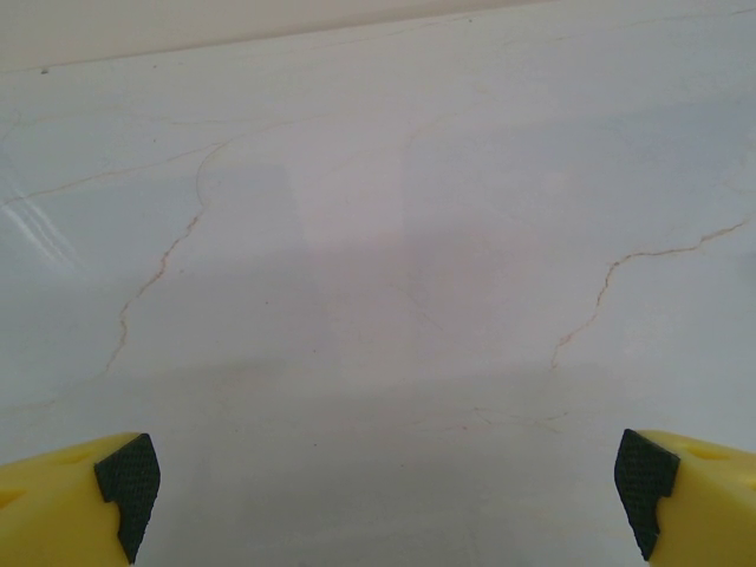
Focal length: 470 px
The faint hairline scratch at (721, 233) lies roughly 8in from the fingertips.
